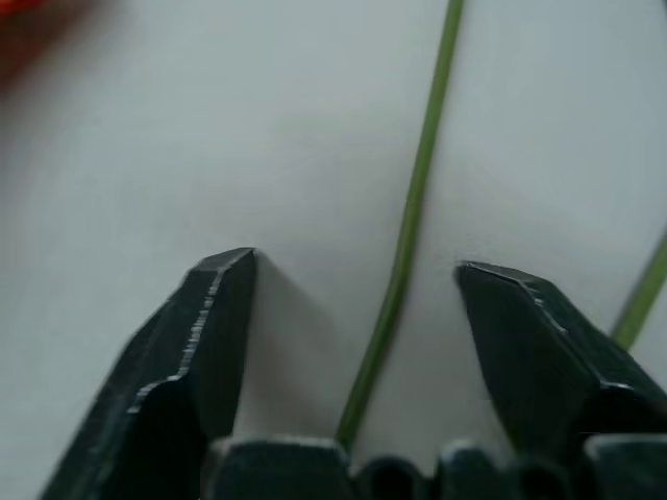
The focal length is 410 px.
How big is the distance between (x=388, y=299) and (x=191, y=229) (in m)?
0.05

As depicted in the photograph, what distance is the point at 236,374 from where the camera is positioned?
0.07m

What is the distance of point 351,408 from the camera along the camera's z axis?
9.1cm

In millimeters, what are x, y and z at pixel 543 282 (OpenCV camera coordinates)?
(39, 6, 74)

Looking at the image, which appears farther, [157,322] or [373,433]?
[373,433]

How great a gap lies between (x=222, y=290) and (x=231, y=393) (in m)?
0.02

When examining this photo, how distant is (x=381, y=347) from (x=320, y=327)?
0.01 m

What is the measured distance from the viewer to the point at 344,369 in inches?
3.70

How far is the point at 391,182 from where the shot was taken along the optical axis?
4.25 inches

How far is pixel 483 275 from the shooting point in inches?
3.37

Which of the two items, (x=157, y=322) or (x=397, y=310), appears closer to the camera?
(x=157, y=322)

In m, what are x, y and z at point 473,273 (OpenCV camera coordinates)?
(0.032, 0.006, 0.090)

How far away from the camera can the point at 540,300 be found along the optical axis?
0.07m

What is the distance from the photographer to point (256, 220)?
0.346 feet

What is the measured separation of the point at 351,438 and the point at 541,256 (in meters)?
0.07

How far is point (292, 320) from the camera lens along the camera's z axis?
0.10 metres

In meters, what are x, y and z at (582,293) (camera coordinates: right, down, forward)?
(0.063, 0.011, 0.101)

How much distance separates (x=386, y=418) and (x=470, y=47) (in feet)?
0.35

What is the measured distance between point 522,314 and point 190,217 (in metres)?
0.08

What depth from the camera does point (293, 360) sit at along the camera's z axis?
94 millimetres
